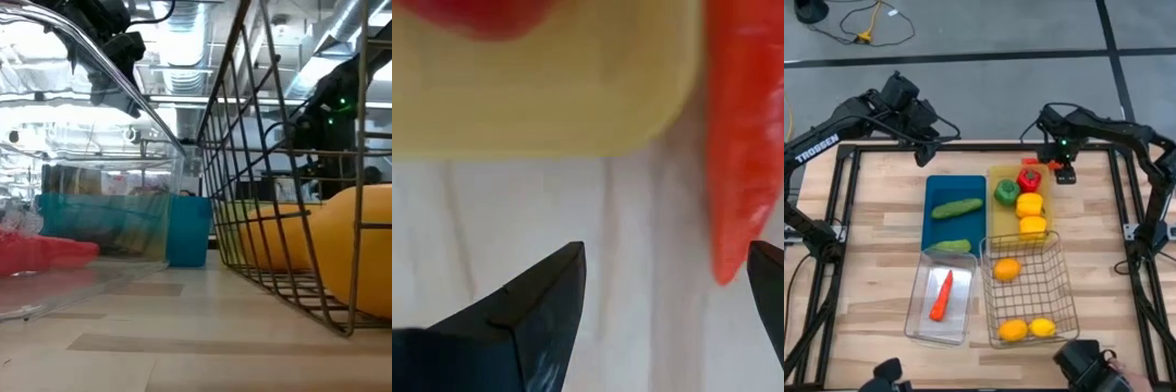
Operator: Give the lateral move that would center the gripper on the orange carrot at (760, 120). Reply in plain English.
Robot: 3.0 cm right.
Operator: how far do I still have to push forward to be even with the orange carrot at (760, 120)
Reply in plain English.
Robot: 1.9 cm in the pointing direction.
